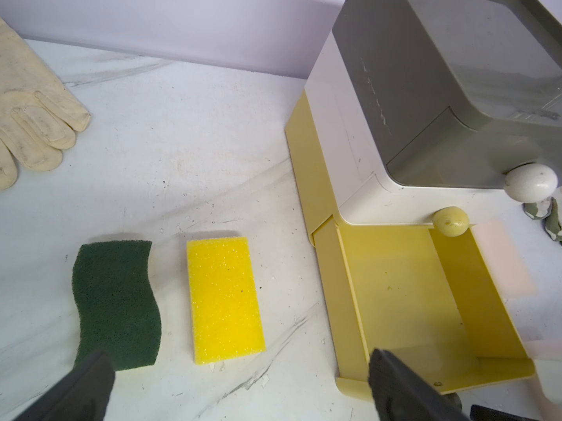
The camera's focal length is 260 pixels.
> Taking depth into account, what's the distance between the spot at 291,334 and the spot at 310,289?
approximately 6 centimeters
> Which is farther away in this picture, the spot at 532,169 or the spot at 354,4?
the spot at 354,4
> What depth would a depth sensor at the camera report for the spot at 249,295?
approximately 28 centimeters
